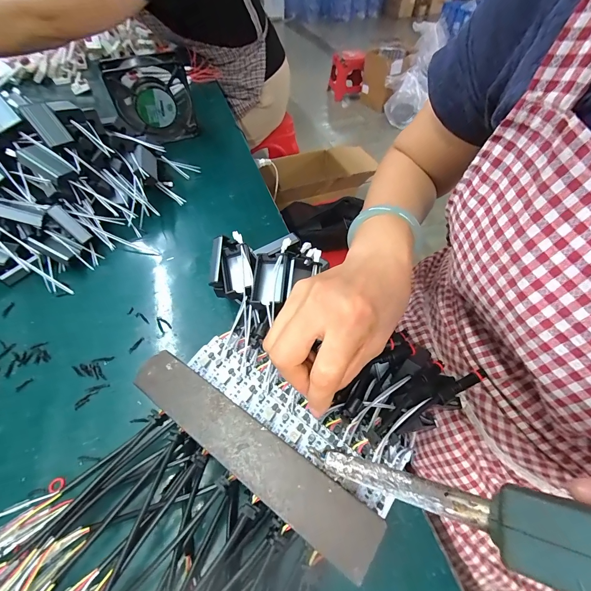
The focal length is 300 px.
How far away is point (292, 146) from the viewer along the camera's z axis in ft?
4.134

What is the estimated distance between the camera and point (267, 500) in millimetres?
186

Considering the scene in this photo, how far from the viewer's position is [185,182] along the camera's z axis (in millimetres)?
475

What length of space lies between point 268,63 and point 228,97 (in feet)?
0.511

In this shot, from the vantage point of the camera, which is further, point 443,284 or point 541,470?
point 443,284

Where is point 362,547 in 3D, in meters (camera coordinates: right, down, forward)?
(0.037, 0.142, 0.169)

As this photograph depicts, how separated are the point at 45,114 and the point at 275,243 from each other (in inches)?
12.70

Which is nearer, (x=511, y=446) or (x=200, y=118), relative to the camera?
(x=511, y=446)

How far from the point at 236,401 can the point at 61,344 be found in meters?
0.201

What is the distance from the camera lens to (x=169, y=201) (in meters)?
0.440

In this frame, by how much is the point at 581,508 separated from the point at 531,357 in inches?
4.09

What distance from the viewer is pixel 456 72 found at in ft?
0.788

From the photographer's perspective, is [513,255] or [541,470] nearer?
[513,255]

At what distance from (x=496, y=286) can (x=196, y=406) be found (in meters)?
0.224

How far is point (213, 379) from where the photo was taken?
250mm

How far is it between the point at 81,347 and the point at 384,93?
8.378 feet

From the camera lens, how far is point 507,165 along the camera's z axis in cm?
19.0

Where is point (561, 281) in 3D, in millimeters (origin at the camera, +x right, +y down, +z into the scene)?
(147, -8, 166)

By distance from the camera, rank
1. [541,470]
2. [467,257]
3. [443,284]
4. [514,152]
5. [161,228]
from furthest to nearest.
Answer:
[161,228], [443,284], [541,470], [467,257], [514,152]

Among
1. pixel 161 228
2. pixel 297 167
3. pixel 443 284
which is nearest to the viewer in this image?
pixel 443 284

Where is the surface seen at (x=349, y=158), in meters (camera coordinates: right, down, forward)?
(0.225, -0.567, 1.242)

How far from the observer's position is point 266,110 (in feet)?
3.334

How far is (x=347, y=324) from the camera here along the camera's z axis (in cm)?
17.5
